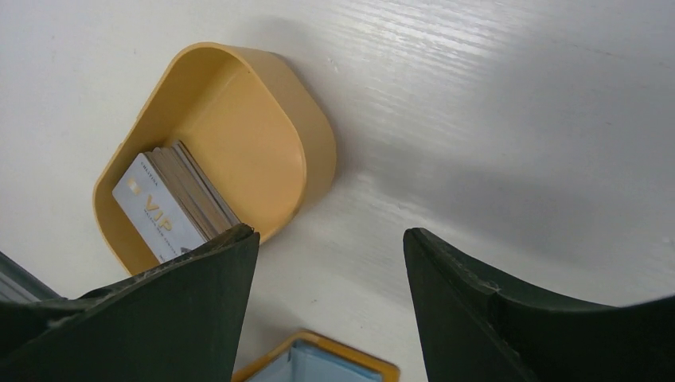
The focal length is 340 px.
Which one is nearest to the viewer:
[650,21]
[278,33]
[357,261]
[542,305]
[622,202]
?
[542,305]

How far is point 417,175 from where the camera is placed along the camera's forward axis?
180 mm

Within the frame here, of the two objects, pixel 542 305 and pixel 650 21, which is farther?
pixel 650 21

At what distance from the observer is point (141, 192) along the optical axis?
22.2 cm

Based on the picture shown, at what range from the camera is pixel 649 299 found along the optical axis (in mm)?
153

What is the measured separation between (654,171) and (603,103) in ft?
0.11

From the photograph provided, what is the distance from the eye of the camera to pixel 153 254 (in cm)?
24.3

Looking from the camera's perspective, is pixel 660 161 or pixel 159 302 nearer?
pixel 159 302

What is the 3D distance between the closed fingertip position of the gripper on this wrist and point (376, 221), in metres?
0.06

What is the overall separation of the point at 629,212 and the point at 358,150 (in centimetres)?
12.6

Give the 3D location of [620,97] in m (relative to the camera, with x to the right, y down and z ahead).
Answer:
(0.114, -0.037, 0.136)

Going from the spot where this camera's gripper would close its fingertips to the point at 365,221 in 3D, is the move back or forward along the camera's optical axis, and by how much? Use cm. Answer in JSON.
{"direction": "forward", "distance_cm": 5.2}

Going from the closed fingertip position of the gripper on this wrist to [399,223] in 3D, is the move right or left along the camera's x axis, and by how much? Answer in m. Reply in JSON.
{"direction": "right", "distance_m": 0.039}

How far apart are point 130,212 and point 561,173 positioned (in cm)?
25.6

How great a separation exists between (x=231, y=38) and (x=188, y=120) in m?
0.06

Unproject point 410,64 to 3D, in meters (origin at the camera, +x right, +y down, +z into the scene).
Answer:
(0.036, -0.061, 0.165)

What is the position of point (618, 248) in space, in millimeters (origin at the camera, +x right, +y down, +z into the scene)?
(127, 26, 151)

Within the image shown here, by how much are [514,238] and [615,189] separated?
0.05 metres

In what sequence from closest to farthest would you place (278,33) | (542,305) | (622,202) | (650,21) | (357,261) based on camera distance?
(542,305) < (650,21) < (622,202) < (278,33) < (357,261)

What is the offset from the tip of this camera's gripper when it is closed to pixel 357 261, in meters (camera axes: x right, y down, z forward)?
(0.016, 0.026, 0.063)

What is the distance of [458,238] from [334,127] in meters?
0.09

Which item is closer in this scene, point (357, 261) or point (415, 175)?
point (415, 175)

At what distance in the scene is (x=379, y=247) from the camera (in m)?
0.20

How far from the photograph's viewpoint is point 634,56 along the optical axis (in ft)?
0.43

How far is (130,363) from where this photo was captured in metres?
0.06

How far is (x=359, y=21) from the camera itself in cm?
16.9

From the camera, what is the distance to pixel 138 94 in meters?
0.25
